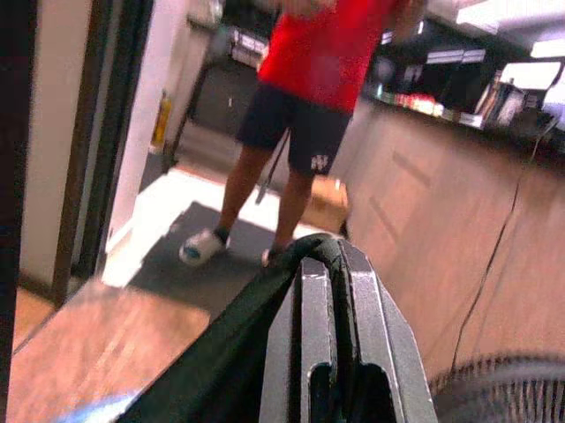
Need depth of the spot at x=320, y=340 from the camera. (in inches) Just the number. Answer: 2.6
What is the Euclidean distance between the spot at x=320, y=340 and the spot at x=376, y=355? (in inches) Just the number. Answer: 0.4
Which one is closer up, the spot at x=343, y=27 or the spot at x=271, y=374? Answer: spot at x=271, y=374
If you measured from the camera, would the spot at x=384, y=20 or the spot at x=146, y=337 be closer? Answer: spot at x=146, y=337
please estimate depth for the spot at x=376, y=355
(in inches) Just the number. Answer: 2.6
